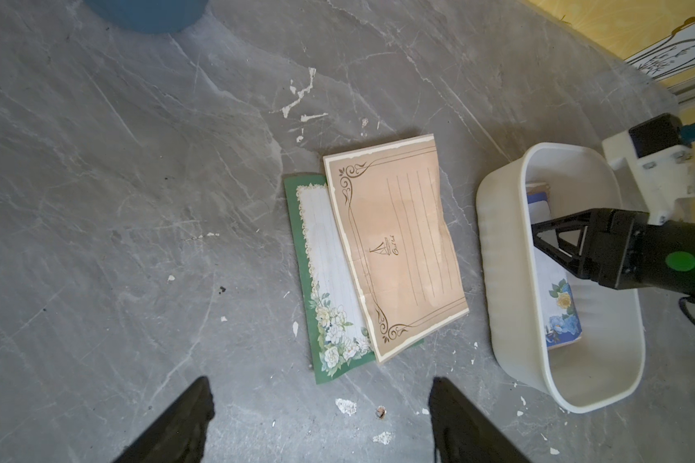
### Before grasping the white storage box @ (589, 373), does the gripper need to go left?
no

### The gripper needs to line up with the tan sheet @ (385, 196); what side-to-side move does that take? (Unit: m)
0.067 m to the right

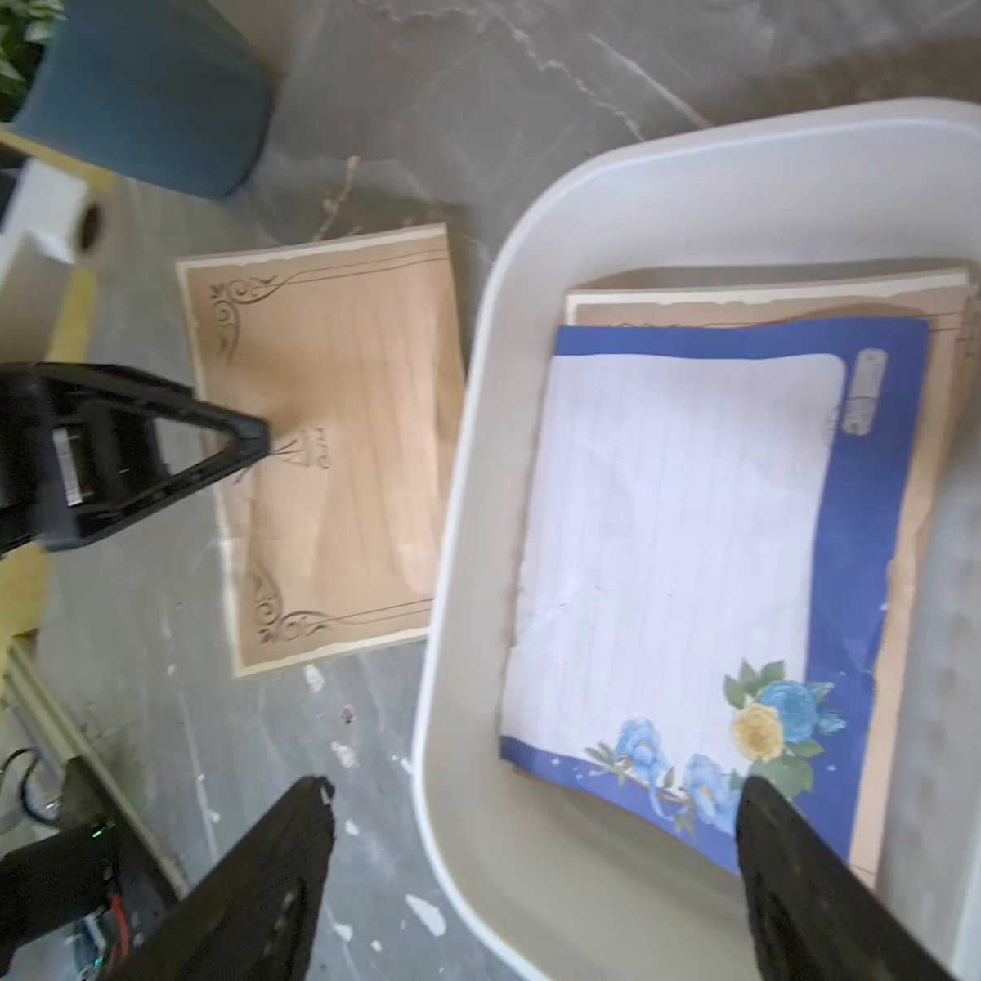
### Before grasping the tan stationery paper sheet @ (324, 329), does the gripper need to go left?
yes

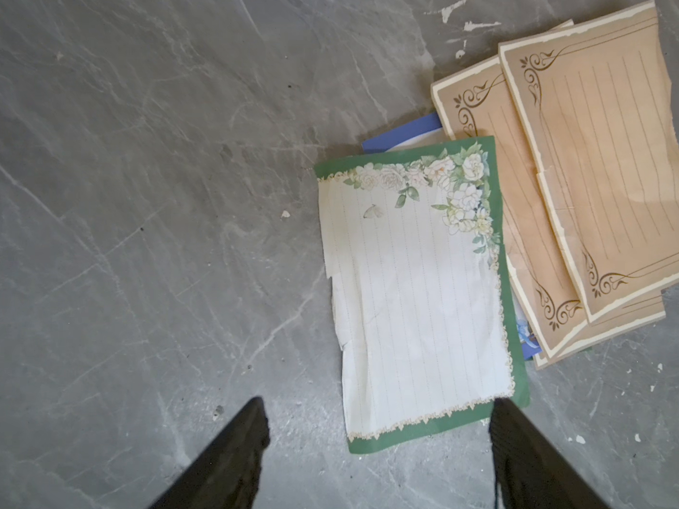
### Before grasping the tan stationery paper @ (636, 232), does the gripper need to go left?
no

